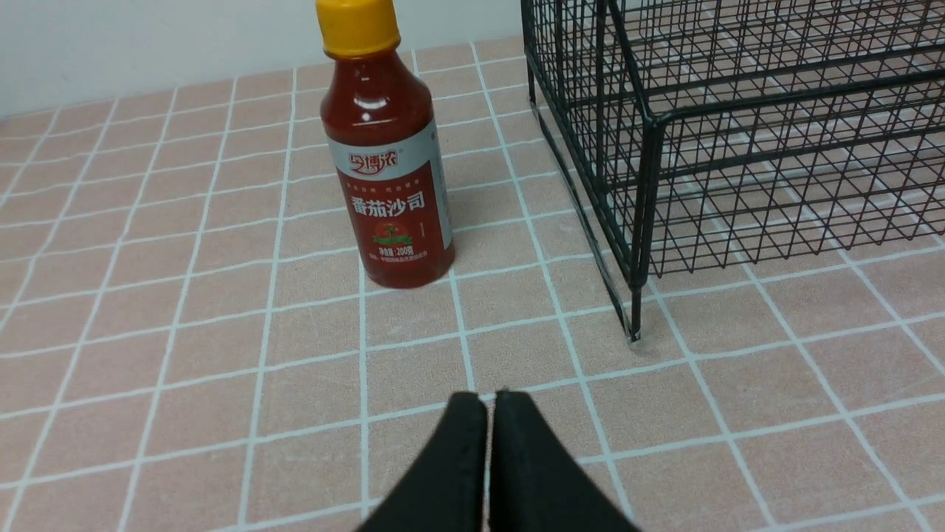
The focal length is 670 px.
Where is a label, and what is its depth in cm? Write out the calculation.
Position in the image: (391, 196)
Opposite edges: (347, 205), (444, 187)
Span in pixels = sqrt((444 - 347)^2 + (205 - 187)^2) = 99 px
Physical span: about 4.6 cm
Distance = focal length * physical span / span in pixels = 670 * 4.6 / 99 = 31.1 cm
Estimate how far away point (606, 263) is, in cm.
33.8
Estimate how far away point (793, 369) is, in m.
0.281
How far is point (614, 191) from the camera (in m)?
0.320
